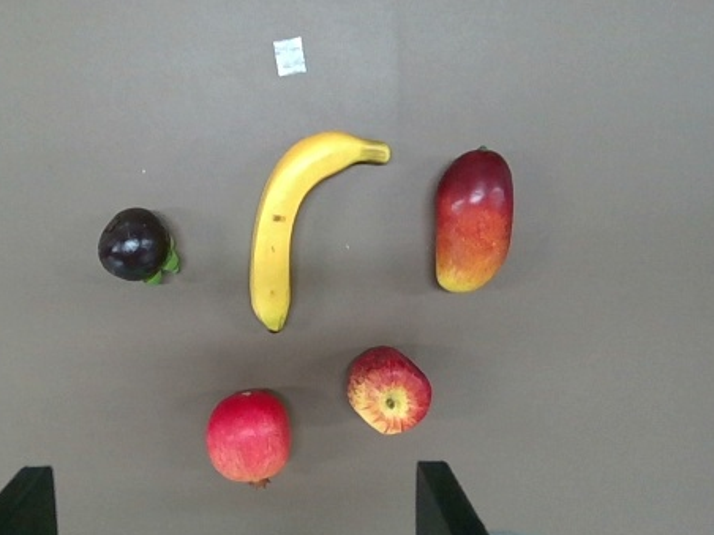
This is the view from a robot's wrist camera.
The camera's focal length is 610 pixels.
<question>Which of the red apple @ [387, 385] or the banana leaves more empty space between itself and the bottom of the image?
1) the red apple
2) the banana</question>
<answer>2)</answer>
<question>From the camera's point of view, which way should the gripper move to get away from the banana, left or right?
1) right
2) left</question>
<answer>2)</answer>
